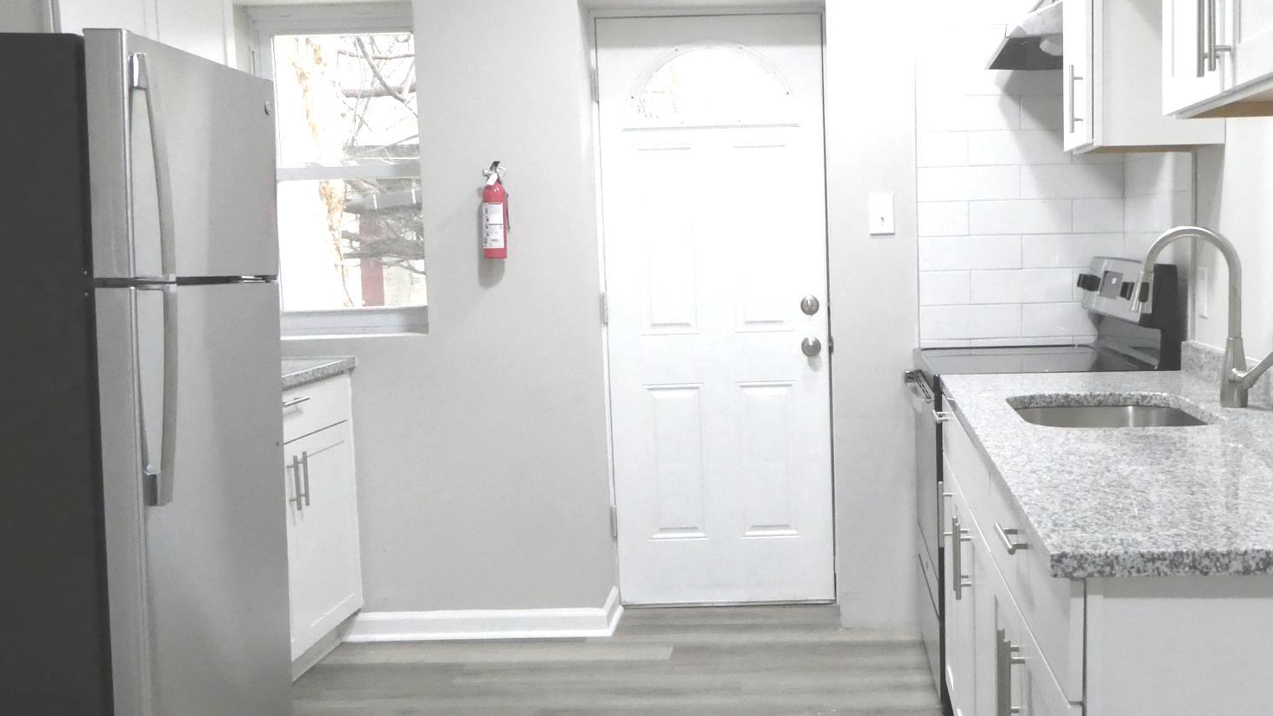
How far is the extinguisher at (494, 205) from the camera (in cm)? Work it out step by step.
Endpoints: (495, 160), (495, 260)
Real size ≈ 30.5 cm
Size in the image = 260 − 160 = 100 px
Focal length ≈ 1230 px
Depth = focal length × real size ÷ size in the image = 1230 × 30.5 ÷ 100 = 375.1 cm
